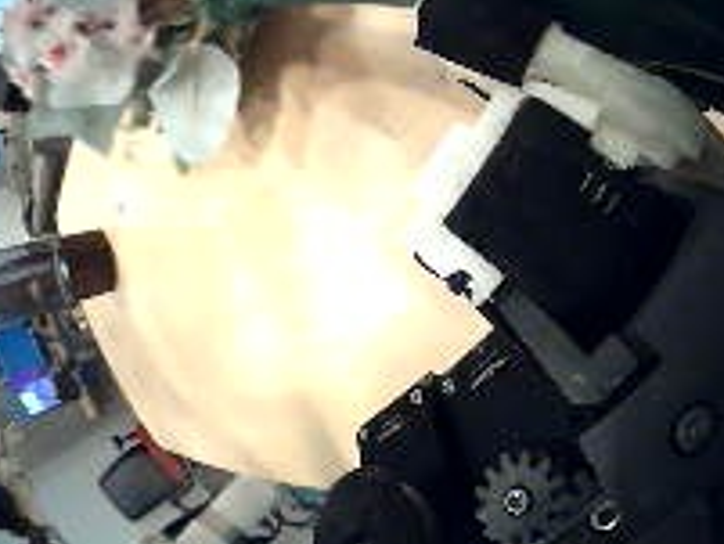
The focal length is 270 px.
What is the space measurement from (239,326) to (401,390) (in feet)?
0.564

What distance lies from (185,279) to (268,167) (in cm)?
18.3

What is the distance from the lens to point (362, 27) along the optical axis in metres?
0.143

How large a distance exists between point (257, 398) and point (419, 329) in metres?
0.220

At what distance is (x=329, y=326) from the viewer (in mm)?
230

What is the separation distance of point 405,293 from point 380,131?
0.378 feet

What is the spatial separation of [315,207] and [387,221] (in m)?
0.057

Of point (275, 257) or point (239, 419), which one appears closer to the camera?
point (275, 257)

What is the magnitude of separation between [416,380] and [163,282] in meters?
0.321

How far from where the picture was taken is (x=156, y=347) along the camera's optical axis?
1.223 ft

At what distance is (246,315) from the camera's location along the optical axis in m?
0.262

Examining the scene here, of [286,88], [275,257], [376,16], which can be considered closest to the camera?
[376,16]

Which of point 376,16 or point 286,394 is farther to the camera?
point 286,394

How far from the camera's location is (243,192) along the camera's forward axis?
8.60 inches

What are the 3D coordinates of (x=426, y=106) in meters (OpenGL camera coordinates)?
(0.044, 0.104, -0.151)

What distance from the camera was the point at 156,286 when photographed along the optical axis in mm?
317

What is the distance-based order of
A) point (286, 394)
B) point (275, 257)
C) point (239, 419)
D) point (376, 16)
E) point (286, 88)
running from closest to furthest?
point (376, 16), point (286, 88), point (275, 257), point (286, 394), point (239, 419)

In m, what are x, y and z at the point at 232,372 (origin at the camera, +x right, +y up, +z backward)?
(-0.153, -0.127, -0.304)

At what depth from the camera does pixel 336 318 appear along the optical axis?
225mm

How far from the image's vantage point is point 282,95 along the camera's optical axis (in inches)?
7.01

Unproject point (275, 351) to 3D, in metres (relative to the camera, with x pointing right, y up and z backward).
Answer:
(-0.084, -0.081, -0.263)

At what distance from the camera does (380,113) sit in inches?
6.38
